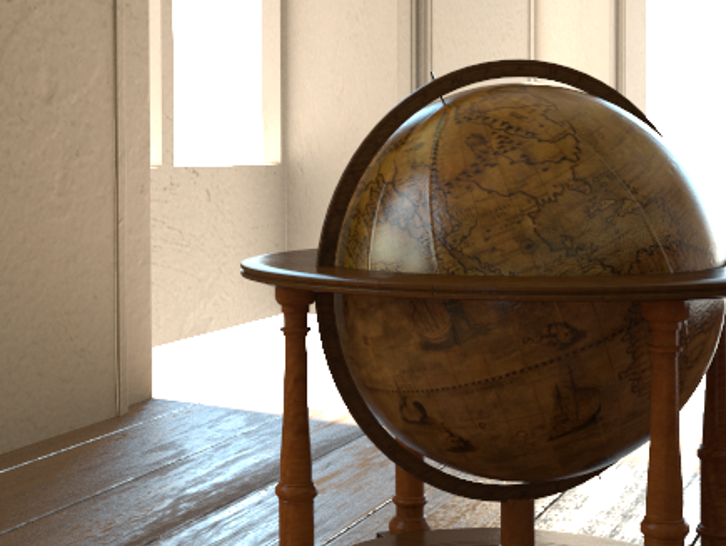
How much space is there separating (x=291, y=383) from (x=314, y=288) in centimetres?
30

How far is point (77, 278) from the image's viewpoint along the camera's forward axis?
6.53 meters

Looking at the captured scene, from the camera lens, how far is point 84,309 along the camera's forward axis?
6.59 m

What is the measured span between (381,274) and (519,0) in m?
11.1

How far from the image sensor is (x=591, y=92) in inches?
138

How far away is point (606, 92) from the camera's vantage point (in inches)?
138

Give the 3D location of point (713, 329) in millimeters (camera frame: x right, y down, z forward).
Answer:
(743, 119, 3254)

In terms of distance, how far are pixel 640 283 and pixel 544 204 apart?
0.28 m

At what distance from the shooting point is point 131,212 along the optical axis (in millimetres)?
7155

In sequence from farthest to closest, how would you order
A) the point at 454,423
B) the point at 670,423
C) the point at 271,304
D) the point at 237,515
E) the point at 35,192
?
1. the point at 271,304
2. the point at 35,192
3. the point at 237,515
4. the point at 454,423
5. the point at 670,423

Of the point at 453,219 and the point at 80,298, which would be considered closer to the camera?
the point at 453,219

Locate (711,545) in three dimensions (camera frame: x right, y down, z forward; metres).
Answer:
(0.84, 0.66, 3.72)

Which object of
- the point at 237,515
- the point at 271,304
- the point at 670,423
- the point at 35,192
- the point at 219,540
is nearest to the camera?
the point at 670,423

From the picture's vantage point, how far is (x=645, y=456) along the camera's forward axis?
20.1 feet

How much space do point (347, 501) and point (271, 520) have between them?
377mm

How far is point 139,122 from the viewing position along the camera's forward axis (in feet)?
23.6

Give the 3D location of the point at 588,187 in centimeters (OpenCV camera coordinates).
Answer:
(46, -17, 307)

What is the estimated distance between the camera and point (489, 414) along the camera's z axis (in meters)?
3.12

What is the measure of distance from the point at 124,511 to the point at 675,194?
102 inches

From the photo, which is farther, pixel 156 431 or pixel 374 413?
pixel 156 431

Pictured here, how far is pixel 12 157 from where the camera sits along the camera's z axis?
6013 mm

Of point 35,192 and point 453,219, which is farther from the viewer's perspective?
point 35,192

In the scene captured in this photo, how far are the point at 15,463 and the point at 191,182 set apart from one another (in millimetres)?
4156
